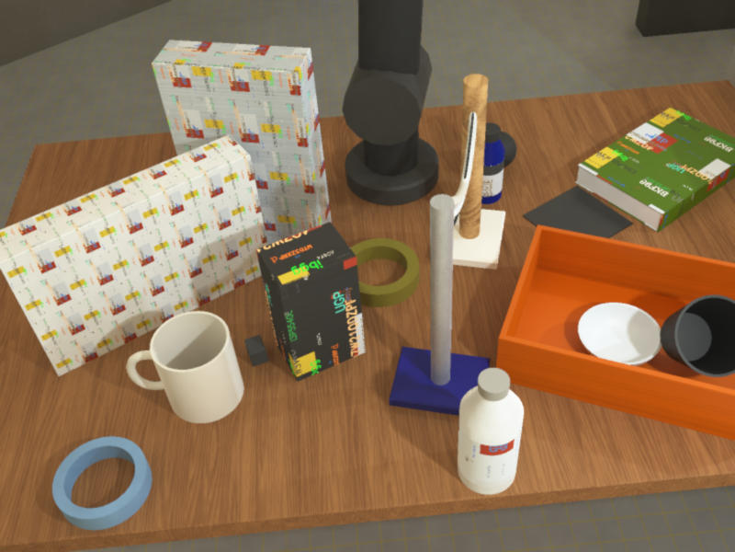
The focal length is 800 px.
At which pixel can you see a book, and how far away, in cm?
(661, 168), 115.6 cm

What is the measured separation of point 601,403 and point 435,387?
0.19 metres

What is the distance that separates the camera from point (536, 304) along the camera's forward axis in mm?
1026

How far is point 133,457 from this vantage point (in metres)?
0.87

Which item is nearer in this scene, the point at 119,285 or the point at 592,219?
the point at 119,285

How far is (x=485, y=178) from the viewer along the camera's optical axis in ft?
3.74

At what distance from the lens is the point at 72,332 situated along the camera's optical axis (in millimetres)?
963

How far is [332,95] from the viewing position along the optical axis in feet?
8.25

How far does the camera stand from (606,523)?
1.45 meters

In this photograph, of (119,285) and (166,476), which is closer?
(166,476)

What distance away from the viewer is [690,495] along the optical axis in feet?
4.86

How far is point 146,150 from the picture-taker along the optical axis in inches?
52.02

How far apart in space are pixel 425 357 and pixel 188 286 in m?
0.32

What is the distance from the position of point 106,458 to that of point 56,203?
1.627 ft

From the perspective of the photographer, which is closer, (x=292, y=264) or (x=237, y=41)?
(x=292, y=264)

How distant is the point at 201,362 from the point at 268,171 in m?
0.26

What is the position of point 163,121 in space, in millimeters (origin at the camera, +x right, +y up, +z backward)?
(-631, 475, -2463)

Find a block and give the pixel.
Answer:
[256,350]

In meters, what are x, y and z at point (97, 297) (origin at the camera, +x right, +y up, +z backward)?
(-0.322, -0.026, -0.955)

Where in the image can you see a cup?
(703,336)
